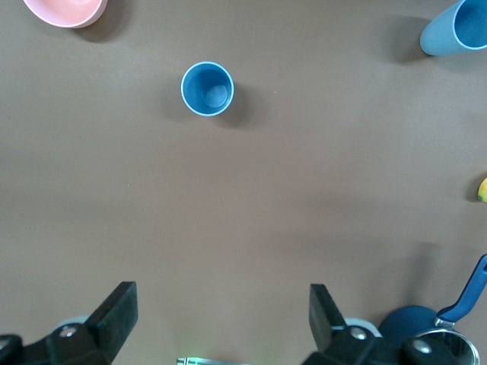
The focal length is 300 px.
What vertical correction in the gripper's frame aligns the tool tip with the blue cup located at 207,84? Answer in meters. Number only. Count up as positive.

0.196

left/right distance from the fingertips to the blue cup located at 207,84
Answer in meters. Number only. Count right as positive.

-0.054

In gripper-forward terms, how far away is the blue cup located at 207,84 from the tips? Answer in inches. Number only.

15.4

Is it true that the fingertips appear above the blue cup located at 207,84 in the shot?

no

